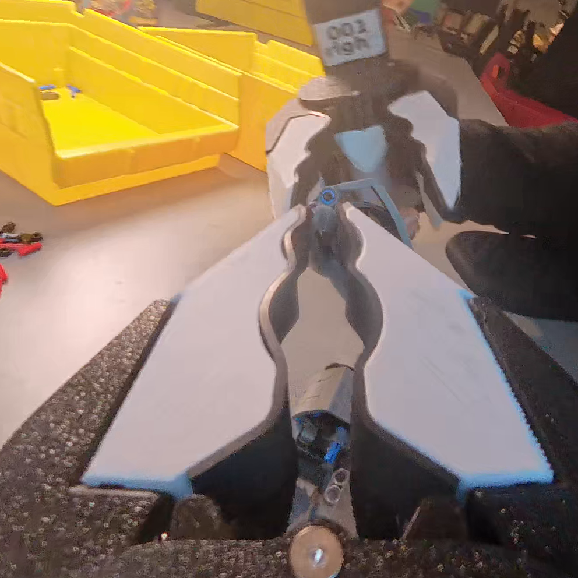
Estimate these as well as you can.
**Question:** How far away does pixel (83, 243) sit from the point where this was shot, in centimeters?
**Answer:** 36.8cm

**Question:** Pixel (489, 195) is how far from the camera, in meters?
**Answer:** 0.401m

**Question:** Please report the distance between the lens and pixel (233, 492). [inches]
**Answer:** 2.8in

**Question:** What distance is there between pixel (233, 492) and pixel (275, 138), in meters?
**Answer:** 0.207m

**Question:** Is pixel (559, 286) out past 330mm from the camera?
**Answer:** yes

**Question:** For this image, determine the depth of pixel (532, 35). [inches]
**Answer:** 129.8in

